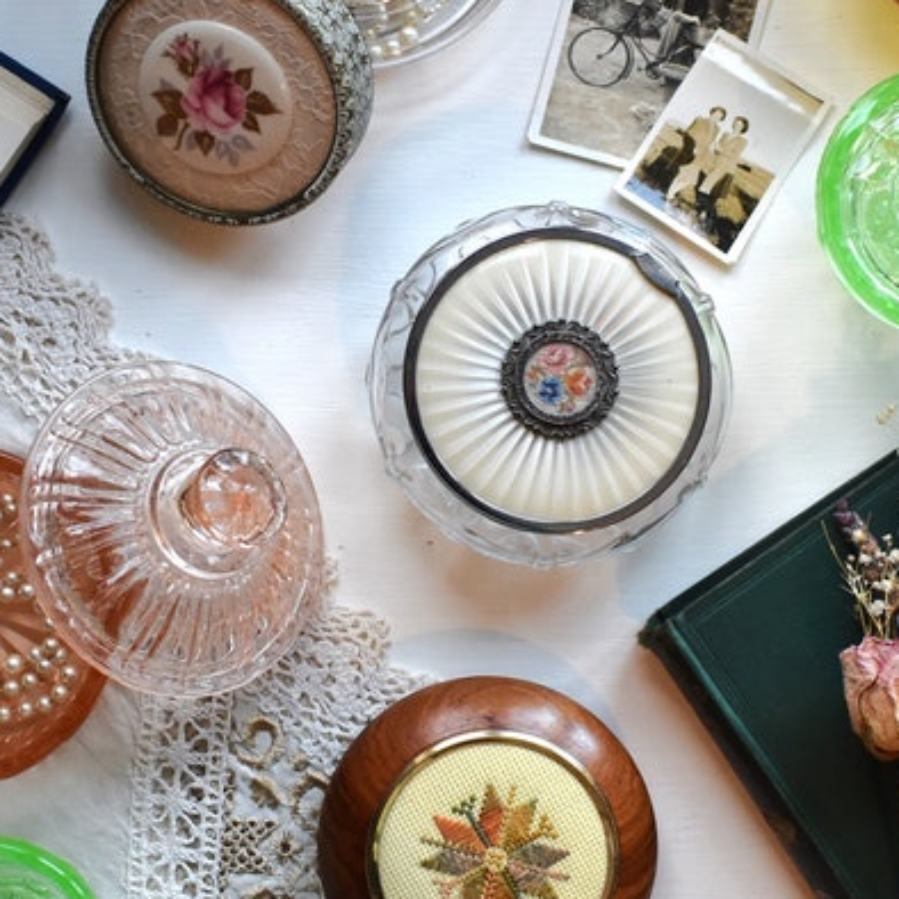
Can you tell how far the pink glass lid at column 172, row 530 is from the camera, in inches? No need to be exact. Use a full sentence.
From the viewpoint of this photo, the pink glass lid at column 172, row 530 is 29in away.

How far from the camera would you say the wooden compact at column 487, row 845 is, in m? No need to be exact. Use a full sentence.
The camera is separated from the wooden compact at column 487, row 845 by 0.72m.

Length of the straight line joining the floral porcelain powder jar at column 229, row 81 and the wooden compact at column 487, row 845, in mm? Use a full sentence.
The straight-line distance between the floral porcelain powder jar at column 229, row 81 and the wooden compact at column 487, row 845 is 238mm.

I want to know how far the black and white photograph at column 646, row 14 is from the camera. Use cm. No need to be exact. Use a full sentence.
The range from the camera to the black and white photograph at column 646, row 14 is 77cm.

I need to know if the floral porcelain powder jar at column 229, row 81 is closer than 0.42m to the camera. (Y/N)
N

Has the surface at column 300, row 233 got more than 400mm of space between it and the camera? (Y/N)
Y

